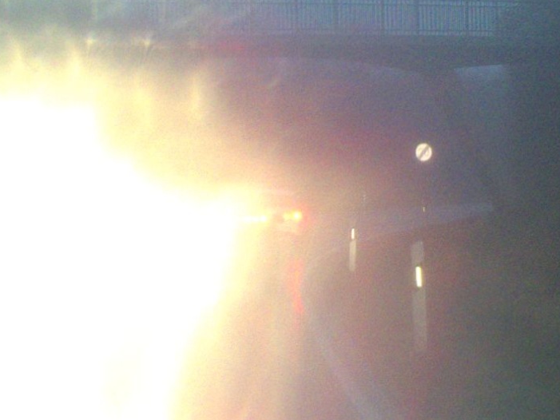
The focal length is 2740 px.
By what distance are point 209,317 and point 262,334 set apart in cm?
77

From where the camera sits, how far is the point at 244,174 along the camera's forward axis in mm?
37516

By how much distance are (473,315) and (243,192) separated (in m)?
11.8

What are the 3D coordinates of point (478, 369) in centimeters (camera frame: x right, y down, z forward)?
(171, 136, 2370)

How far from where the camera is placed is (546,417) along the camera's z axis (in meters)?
19.4

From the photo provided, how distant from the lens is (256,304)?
3743 cm

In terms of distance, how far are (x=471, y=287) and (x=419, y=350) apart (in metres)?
0.79

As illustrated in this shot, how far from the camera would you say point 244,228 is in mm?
37459

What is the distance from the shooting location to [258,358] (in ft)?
123

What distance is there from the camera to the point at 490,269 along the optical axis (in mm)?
26039

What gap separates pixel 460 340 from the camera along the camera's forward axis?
85.6ft

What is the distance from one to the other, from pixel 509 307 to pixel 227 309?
11.7 meters

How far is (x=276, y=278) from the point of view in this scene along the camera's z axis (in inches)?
1476

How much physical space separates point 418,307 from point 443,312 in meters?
0.27

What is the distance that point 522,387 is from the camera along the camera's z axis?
20.9m

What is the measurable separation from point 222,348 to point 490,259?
1195cm

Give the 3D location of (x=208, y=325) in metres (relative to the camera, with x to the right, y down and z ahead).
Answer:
(-0.98, 1.58, 37.60)

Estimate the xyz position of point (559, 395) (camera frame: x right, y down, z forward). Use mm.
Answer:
(2074, 1368, 20409)
